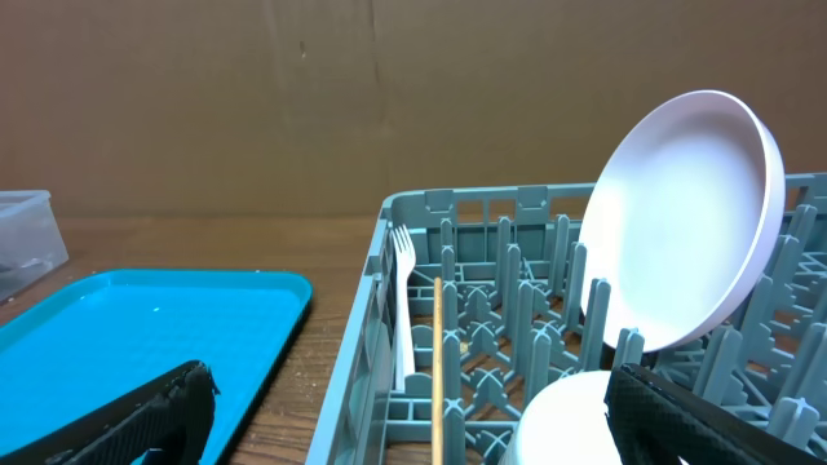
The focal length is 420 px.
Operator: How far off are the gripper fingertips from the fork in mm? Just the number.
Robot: 297
